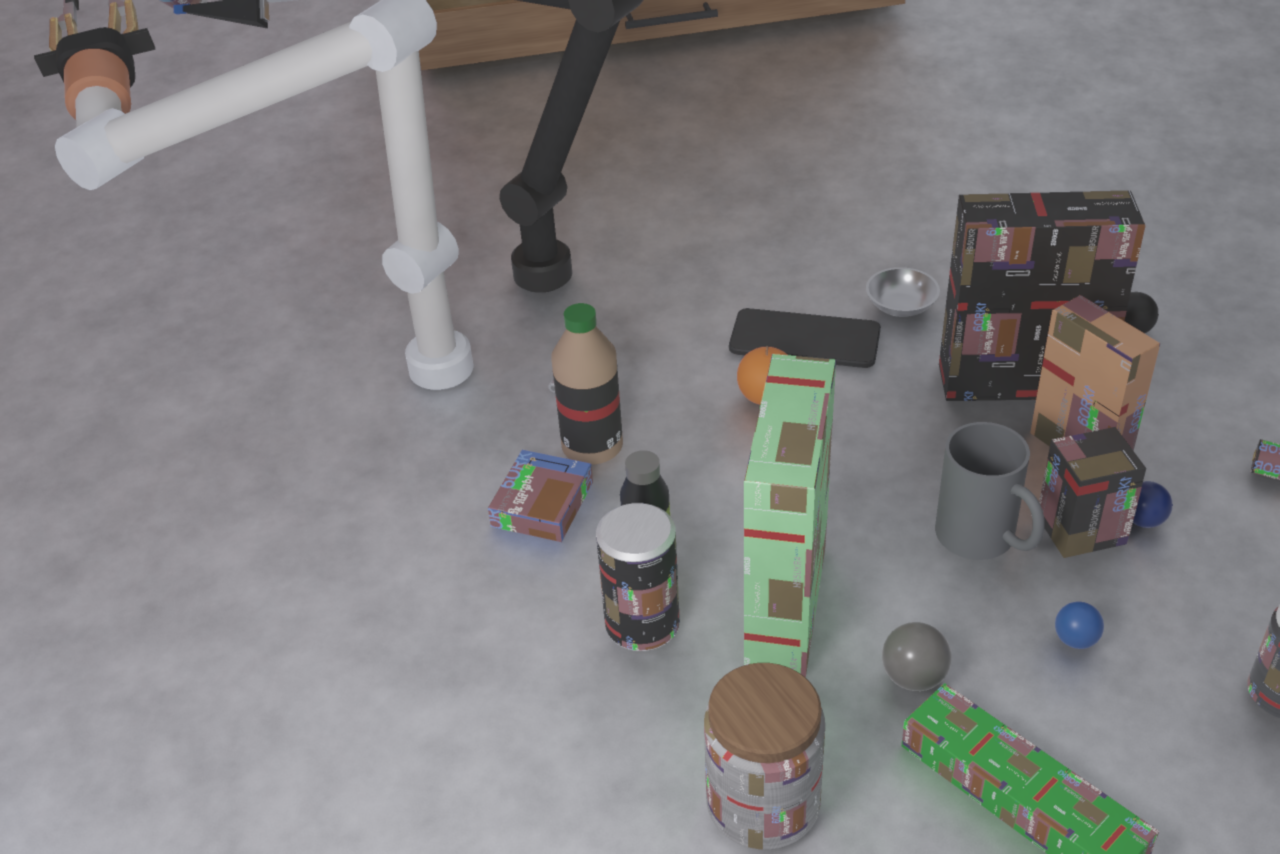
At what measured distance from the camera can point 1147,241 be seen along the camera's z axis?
5.391 feet

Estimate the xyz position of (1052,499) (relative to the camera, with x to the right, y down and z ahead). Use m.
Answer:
(0.373, 0.066, 1.283)

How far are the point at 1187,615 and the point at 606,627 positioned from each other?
504 millimetres

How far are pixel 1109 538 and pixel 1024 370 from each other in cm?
21.4

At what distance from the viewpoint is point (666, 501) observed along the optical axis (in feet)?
4.089

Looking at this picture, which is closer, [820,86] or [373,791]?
[373,791]

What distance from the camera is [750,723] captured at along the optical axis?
3.331 ft

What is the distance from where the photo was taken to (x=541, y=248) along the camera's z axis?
1.599 meters

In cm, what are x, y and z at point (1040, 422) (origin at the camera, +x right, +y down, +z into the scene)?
(39.2, -0.4, 139.0)

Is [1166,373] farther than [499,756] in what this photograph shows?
Yes

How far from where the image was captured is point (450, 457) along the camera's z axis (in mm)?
1426

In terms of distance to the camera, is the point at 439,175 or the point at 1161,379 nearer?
the point at 1161,379

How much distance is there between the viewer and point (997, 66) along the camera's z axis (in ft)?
6.460

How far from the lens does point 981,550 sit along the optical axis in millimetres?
1280

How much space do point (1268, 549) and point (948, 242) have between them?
0.542 m

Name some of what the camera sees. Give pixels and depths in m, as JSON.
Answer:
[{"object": "ball", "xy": [1153, 505], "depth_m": 1.279}]

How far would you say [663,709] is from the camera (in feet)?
3.877
